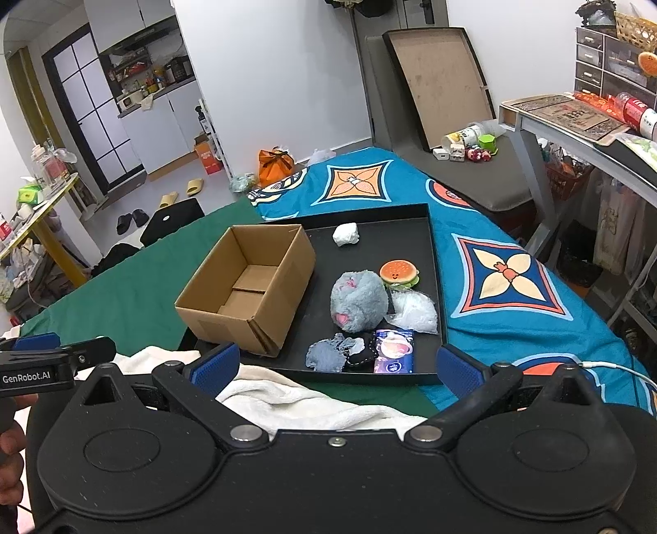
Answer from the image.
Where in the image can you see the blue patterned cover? (505, 279)
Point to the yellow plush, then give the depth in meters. This image doesn't seem to have a yellow plush in it.
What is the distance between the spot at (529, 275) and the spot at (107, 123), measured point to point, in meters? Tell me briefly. approx 3.473 m
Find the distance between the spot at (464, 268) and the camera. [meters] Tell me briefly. The depth is 0.463 m.
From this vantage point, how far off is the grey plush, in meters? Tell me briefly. 0.391 m or so.
